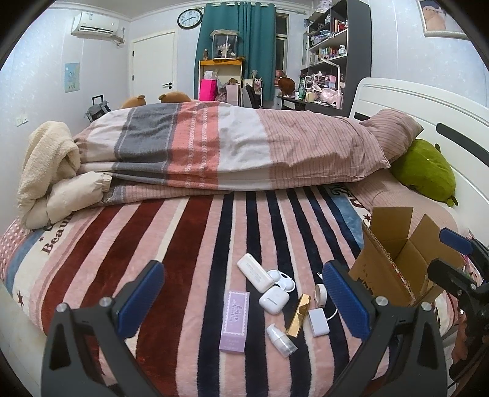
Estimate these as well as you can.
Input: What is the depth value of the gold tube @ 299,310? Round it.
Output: roughly 28 centimetres
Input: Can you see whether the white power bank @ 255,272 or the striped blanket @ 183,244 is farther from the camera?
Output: the striped blanket
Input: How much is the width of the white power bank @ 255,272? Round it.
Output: roughly 4 centimetres
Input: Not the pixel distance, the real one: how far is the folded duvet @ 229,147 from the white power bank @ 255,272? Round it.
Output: roughly 39 centimetres
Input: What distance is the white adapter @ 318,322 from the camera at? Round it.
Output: roughly 26 centimetres
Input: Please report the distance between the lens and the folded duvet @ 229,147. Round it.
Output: roughly 56 centimetres
